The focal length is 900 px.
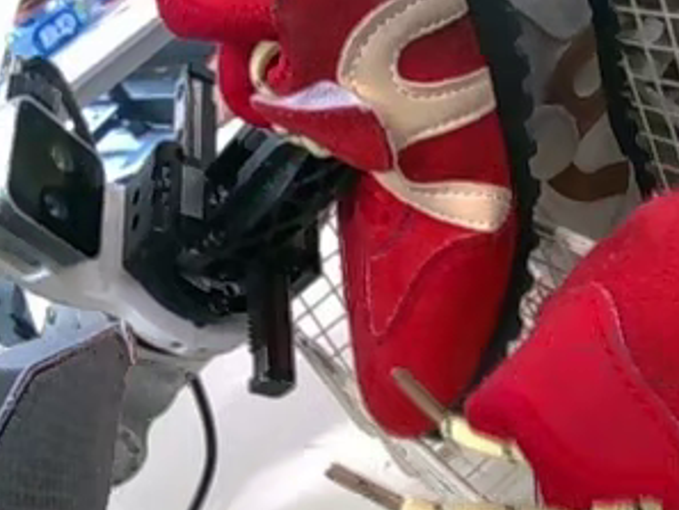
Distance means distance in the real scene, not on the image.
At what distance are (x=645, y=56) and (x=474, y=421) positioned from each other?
0.615 ft

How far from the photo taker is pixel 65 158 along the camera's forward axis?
26.9 centimetres

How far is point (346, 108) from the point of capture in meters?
0.194

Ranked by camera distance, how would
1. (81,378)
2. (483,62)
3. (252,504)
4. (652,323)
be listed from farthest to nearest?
(252,504) → (483,62) → (652,323) → (81,378)

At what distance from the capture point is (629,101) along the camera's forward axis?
1.019 ft

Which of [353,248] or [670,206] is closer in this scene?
[670,206]

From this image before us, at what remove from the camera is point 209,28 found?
0.207m

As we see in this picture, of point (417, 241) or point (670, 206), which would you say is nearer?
point (670, 206)

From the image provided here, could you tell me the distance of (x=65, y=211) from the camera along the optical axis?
0.862 feet

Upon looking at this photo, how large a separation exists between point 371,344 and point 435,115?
7.1 cm

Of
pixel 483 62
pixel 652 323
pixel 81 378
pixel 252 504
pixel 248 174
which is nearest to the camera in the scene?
pixel 81 378

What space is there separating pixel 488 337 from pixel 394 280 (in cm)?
2.9

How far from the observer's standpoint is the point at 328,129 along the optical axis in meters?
0.201

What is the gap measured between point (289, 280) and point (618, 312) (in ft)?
0.542

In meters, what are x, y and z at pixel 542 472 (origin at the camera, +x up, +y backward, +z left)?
(-0.034, -0.138, -0.032)

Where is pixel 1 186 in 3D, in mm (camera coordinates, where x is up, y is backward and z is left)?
(18, -242, 90)

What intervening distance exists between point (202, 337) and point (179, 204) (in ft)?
0.173

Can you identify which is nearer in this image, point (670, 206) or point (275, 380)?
point (670, 206)

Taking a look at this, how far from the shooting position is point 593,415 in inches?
5.20

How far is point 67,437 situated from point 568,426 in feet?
0.255

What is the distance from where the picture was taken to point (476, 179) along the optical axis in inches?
8.05

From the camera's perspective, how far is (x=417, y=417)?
0.241 metres

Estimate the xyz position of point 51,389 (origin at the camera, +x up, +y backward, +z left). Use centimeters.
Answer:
(-1.3, -8.3, 2.7)
